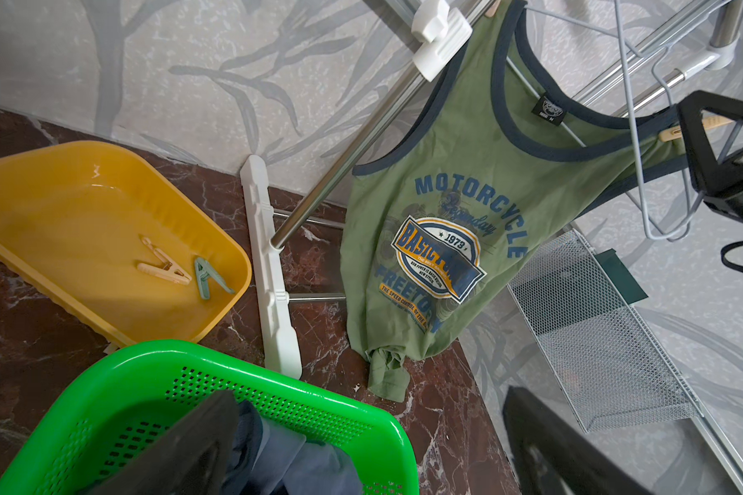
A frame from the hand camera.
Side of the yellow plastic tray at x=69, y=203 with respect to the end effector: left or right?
Left.
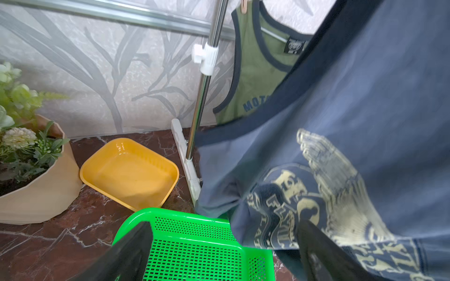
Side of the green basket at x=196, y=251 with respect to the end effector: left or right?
Left.
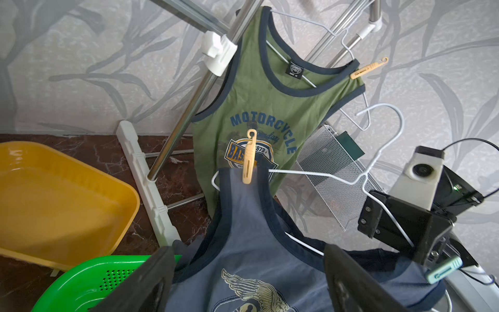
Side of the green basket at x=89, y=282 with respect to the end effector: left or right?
Left.
